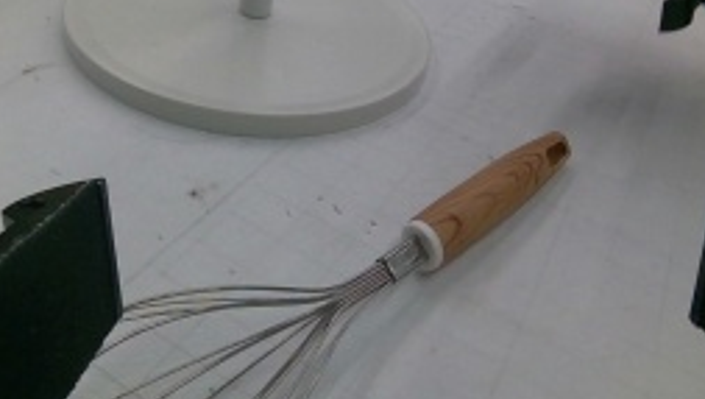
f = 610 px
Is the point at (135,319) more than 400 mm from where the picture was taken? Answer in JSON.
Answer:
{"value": false}
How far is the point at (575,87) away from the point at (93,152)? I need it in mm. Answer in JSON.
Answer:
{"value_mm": 281}
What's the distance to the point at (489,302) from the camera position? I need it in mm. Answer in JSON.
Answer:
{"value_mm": 230}
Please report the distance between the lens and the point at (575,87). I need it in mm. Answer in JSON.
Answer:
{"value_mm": 375}
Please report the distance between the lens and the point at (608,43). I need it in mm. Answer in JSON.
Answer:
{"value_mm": 433}
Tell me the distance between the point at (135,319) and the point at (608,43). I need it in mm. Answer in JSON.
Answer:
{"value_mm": 380}
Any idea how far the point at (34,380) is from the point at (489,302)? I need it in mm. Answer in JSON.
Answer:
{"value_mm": 182}
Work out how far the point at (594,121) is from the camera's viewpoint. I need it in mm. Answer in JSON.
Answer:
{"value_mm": 347}
